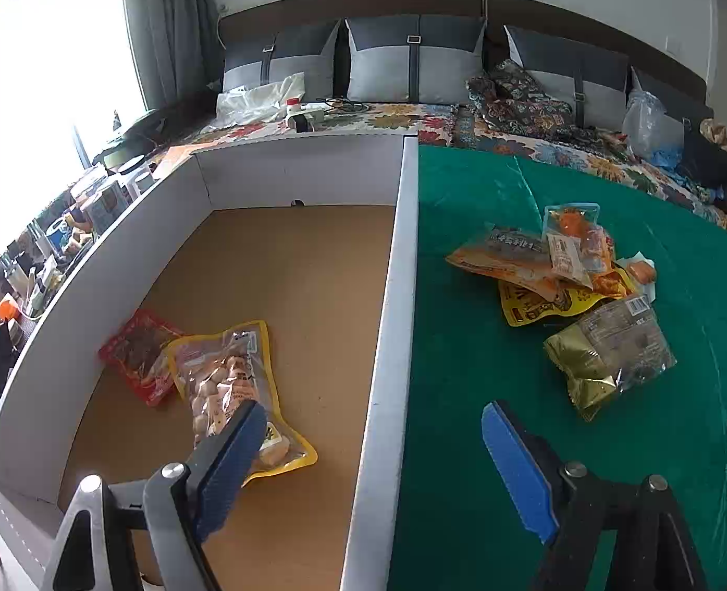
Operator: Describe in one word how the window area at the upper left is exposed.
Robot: Overexposed
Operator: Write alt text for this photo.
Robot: A gripper with two blue-padded fingers hovers over an open box holding packaged food, beside a pile of more packets on a green surface.
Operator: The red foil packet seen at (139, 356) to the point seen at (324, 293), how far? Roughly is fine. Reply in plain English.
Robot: Measured point to point, the red foil packet seen at (139, 356) and the point seen at (324, 293) are 8 inches apart.
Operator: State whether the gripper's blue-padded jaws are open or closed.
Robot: The gripper's blue-padded jaws are open, with a wide gap between them.
